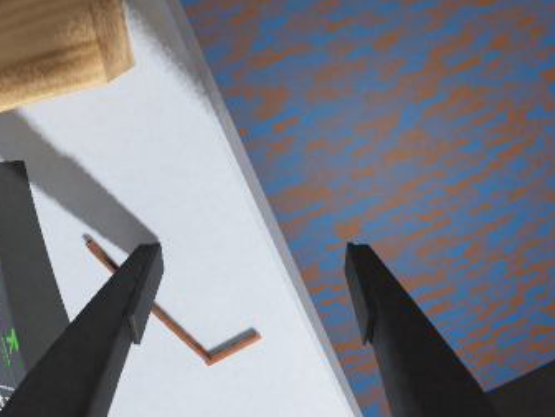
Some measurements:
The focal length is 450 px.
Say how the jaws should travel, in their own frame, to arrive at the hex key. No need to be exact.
Shift 0.03m to the left, 0.03m down and 0.00m back.
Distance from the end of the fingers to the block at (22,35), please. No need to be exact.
Something like 0.09m.
